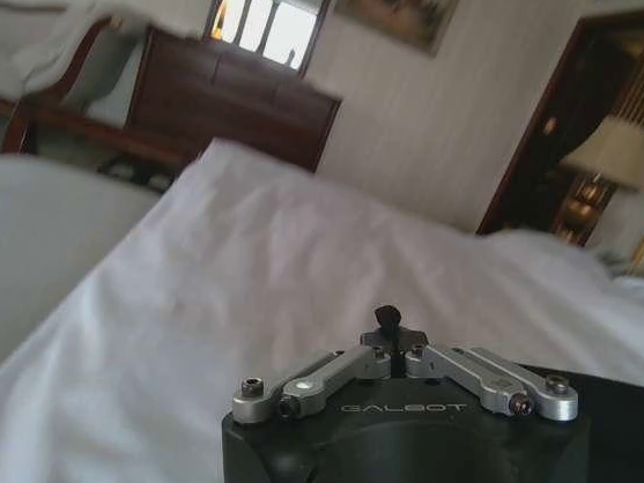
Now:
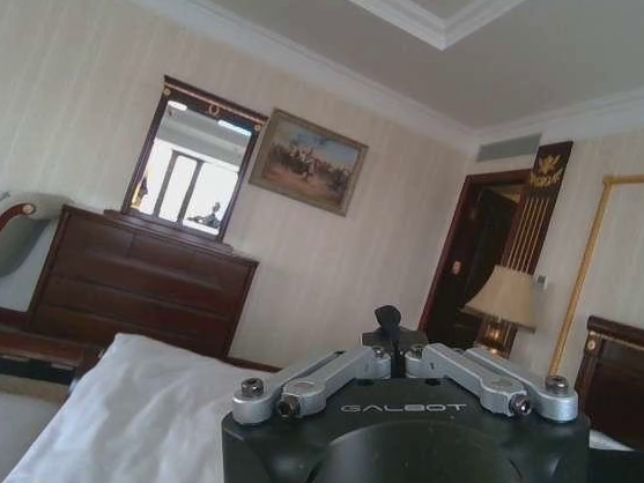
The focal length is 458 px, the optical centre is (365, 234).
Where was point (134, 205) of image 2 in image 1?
[215, 34]
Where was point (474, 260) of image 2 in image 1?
[572, 118]
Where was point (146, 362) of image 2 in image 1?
[244, 163]
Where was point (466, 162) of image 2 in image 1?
[582, 0]
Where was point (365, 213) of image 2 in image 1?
[457, 56]
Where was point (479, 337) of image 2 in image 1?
[569, 195]
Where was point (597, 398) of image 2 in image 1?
out of view
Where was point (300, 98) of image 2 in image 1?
out of view
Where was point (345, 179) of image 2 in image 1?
[438, 15]
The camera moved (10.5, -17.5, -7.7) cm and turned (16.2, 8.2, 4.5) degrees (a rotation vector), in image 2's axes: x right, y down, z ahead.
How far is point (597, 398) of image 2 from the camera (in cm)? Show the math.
Same point in image 1: out of view, so can't triangulate
Depth by eye ≈ 222.9 cm
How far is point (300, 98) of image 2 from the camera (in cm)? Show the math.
Same point in image 1: out of view, so can't triangulate
Depth by eye ≈ 351.1 cm
